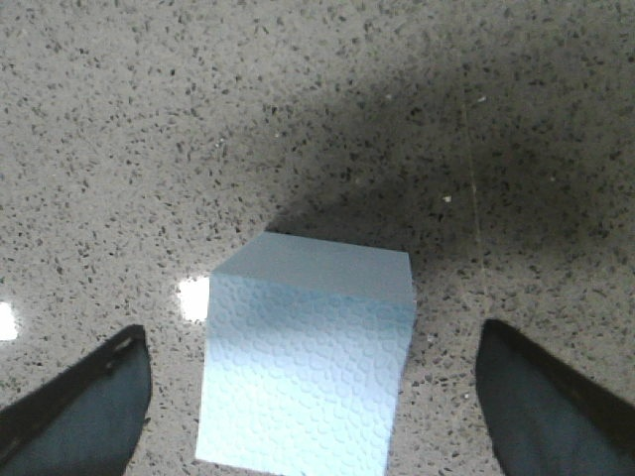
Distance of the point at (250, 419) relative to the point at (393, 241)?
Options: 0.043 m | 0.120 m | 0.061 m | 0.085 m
0.085 m
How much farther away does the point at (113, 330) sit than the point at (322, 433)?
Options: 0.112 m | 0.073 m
0.073 m
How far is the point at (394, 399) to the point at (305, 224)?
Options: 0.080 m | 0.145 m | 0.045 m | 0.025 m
0.080 m
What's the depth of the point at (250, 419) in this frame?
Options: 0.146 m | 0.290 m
0.146 m
